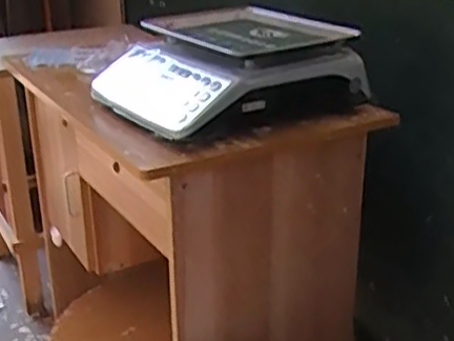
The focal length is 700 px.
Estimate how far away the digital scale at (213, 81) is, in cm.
107.4
